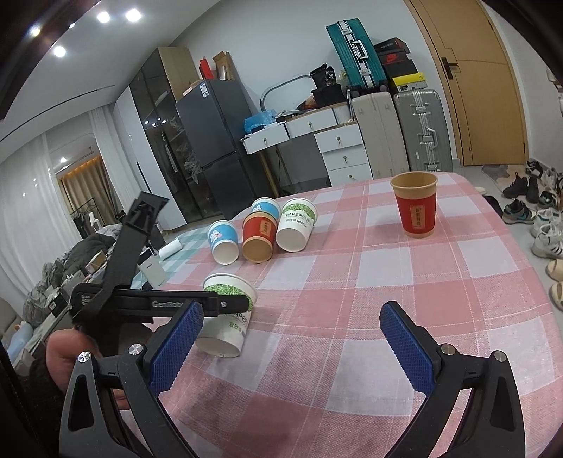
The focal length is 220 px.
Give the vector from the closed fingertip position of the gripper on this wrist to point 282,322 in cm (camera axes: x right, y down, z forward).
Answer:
(-1.2, 6.0, 12.6)

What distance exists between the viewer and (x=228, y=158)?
188.4 cm

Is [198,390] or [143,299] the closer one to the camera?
[143,299]

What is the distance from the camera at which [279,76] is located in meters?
1.668

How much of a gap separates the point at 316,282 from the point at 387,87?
5.320ft

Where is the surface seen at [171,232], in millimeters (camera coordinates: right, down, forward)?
(-1868, -183, 3008)

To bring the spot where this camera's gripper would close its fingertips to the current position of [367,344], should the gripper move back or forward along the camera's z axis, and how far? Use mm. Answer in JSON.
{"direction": "forward", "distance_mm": 59}

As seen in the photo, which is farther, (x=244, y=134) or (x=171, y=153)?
(x=171, y=153)

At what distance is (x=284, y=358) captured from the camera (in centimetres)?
20.8

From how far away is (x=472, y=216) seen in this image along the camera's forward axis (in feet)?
0.901

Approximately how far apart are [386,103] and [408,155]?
16.81 inches

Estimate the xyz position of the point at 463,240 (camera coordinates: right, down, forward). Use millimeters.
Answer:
(253, -5, 241)

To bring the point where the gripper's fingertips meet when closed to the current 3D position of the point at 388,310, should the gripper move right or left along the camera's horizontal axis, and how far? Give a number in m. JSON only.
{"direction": "right", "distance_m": 0.051}

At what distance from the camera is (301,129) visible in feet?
5.030

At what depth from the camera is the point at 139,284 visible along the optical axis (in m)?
0.784

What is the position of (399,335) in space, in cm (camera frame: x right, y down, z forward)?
(5.2, 4.4, 8.8)

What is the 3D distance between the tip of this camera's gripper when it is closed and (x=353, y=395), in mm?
109

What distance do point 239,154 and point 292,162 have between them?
629 mm

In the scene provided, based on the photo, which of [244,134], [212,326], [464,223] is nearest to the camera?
[212,326]

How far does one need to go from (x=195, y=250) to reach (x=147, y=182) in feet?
8.408

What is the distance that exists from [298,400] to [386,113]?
164.8cm

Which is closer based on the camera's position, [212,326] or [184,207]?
[212,326]

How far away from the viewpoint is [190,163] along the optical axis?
222.4 centimetres

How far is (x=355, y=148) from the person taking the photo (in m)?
1.484

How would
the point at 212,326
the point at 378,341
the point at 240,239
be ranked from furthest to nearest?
the point at 240,239 → the point at 212,326 → the point at 378,341

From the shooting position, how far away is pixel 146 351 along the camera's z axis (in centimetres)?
6.6

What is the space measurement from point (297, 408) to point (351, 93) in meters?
1.754
